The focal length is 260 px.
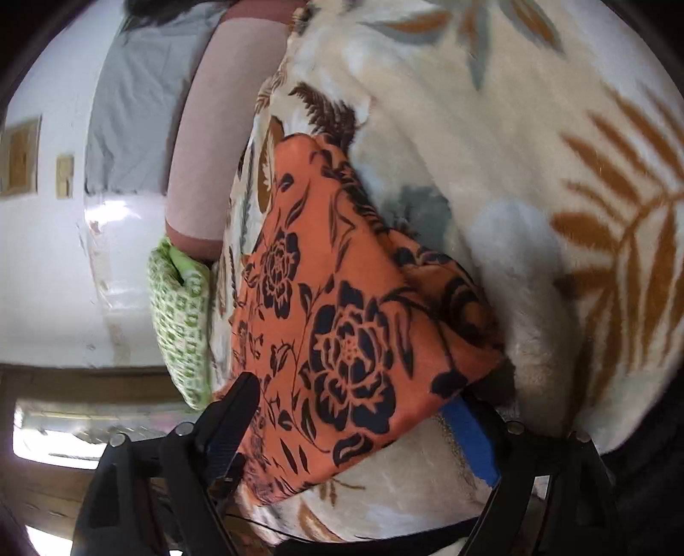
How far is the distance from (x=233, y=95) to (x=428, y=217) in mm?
622

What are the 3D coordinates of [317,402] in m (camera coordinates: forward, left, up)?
(0.141, 0.016, -0.058)

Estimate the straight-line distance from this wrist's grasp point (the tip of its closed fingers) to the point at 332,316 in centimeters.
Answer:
3.0

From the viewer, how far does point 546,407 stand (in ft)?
0.232

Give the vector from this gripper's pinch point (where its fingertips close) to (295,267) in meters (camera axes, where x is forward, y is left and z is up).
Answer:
(0.046, 0.035, 0.058)

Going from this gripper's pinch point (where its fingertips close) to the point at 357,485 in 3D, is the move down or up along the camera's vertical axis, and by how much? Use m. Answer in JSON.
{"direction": "down", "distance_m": 0.106}

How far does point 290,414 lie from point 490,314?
14.4 centimetres

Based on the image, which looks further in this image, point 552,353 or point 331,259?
point 331,259

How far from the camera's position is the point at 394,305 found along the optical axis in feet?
0.332

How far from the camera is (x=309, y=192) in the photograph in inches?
6.71

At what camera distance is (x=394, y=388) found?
0.096 metres

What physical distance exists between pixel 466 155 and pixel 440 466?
0.153 metres

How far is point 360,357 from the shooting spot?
0.115 meters

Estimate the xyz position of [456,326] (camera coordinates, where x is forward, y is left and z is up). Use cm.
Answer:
(9.3, -4.2, -1.0)

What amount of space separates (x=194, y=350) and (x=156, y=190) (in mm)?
530

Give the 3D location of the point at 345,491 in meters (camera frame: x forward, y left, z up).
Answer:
(0.176, 0.000, -0.160)

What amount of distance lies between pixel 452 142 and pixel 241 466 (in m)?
0.462

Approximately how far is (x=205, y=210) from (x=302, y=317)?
62.4cm

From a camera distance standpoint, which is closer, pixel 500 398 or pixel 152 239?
pixel 500 398

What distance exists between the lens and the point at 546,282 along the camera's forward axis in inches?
2.92

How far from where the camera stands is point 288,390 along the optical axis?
17.3 centimetres

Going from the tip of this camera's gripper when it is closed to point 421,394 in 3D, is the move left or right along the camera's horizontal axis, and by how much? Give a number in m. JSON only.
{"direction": "right", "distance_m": 0.026}

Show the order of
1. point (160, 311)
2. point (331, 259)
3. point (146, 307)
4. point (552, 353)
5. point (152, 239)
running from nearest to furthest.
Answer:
point (552, 353)
point (331, 259)
point (160, 311)
point (152, 239)
point (146, 307)

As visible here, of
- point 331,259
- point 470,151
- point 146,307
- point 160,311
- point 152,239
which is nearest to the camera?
point 470,151

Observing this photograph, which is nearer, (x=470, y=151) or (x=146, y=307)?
(x=470, y=151)

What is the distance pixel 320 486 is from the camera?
205 millimetres

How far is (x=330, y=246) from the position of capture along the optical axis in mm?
143
